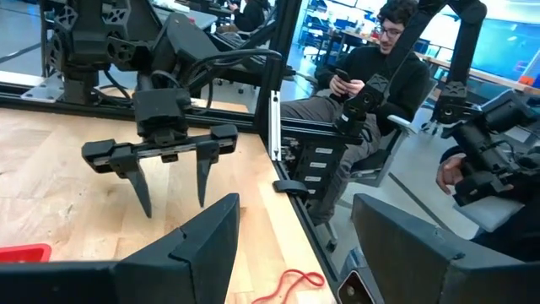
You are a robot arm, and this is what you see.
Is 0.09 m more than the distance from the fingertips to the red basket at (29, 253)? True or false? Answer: false
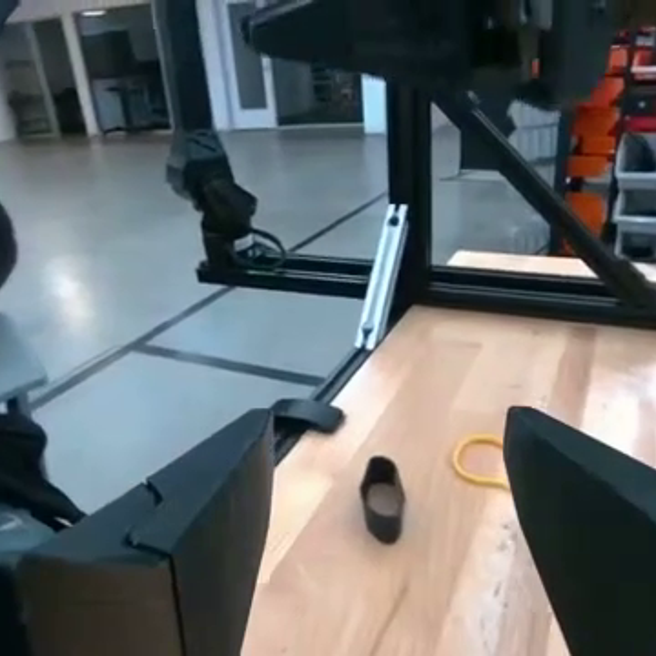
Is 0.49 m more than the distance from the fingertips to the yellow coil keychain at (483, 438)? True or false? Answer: true
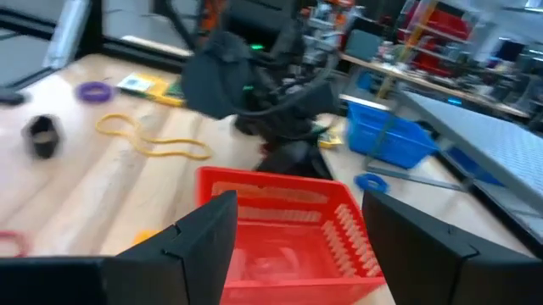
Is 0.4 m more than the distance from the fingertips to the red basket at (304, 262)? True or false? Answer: true
